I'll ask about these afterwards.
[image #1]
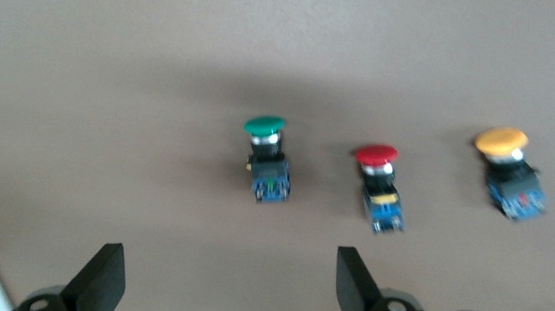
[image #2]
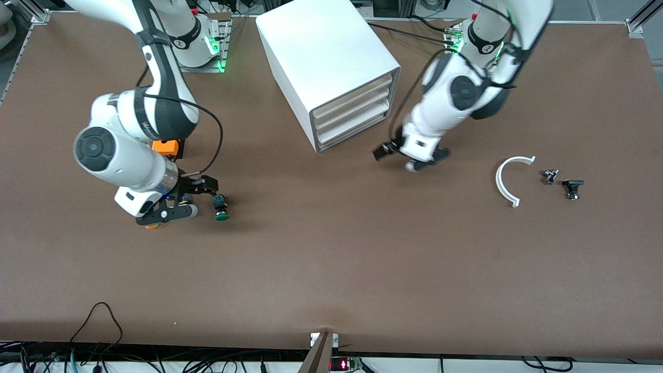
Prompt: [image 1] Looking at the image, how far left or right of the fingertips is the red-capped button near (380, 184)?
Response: right by 13 cm

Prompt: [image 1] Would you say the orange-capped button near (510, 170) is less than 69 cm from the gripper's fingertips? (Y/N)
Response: Y

